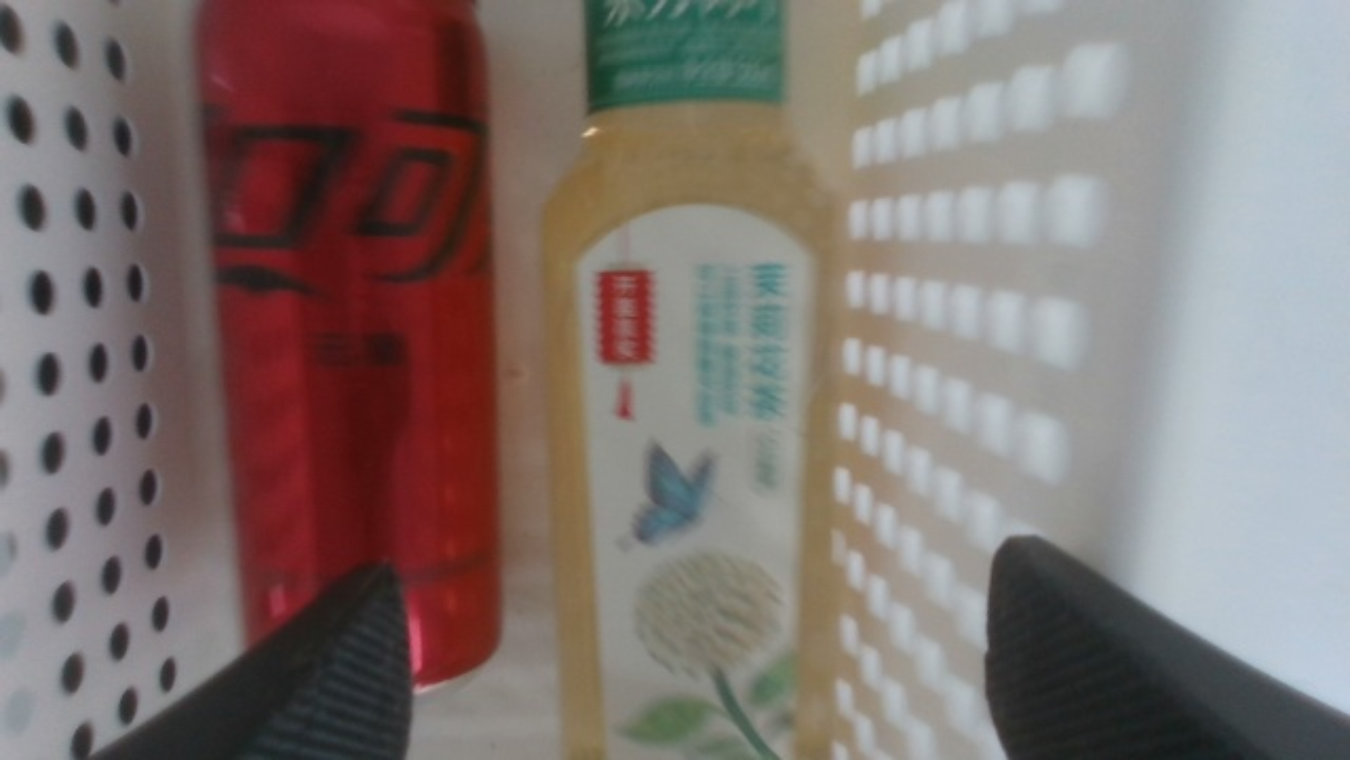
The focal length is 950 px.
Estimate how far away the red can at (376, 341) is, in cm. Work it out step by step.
Physical span ≈ 5.1 cm
Edge pixels: (223, 349), (494, 335)
Apparent span = sqrt((494 - 223)^2 + (349 - 335)^2) = 271 px
Depth = focal length * physical span / apparent span = 950 * 5.1 / 271 = 17.9 cm
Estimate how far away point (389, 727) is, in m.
0.11
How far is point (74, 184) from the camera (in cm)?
20.1
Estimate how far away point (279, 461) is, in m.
0.18
